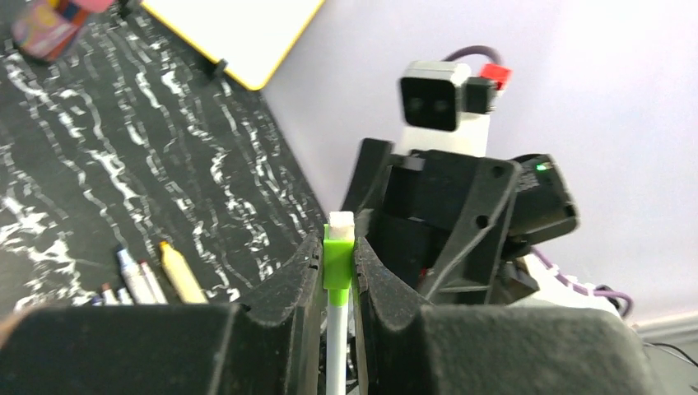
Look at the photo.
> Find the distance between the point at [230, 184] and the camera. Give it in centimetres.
Around 55.4 centimeters.
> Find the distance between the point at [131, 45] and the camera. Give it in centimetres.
Around 48.8 centimeters.
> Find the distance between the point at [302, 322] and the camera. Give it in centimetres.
Around 7.0 centimeters.
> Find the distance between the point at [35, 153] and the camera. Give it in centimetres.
Around 33.5 centimeters.
